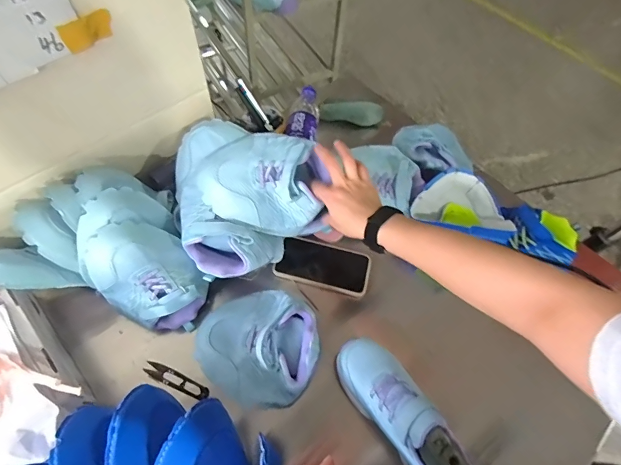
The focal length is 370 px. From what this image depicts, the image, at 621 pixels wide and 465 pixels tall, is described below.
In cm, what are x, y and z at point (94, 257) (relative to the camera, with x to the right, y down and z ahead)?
(-29.9, 3.4, 50.5)

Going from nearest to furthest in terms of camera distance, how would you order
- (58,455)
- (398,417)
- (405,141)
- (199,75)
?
(58,455), (398,417), (199,75), (405,141)

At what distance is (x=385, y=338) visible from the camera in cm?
63.5

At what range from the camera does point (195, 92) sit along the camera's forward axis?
2.048ft

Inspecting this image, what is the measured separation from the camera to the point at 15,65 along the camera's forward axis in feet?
1.34

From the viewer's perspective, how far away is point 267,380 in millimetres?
524

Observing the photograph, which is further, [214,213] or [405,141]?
[405,141]

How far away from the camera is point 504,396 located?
1.798 feet

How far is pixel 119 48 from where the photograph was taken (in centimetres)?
49.9

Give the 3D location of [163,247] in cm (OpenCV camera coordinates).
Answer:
(-21.7, 2.2, 53.9)

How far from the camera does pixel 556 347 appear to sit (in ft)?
1.03

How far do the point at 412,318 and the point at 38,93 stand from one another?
0.63m

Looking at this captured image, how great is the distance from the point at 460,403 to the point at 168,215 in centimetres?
54.9

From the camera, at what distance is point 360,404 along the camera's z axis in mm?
510

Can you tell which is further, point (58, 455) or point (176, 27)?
point (176, 27)

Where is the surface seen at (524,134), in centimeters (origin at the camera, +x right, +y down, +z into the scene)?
(107.9, -49.4, 184.8)

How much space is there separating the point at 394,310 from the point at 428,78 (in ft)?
5.65

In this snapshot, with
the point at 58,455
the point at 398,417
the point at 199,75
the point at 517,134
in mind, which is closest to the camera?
the point at 58,455

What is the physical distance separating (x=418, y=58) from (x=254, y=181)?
1847mm

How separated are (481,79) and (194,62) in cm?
189.6

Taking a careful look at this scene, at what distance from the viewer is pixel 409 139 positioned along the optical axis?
73.4 centimetres

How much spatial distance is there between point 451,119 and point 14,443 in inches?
81.51

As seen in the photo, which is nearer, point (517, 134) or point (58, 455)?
point (58, 455)
